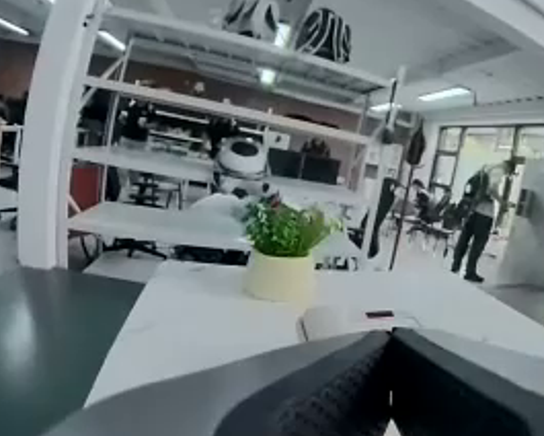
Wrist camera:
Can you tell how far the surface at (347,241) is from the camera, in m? 2.256 metres.
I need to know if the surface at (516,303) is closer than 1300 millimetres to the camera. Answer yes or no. No.
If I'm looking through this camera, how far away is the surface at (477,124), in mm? 4394 millimetres.
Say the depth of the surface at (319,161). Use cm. 273.3 centimetres.
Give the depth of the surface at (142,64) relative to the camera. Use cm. 606.0 centimetres.
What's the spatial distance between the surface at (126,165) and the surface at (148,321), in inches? 64.9 inches.
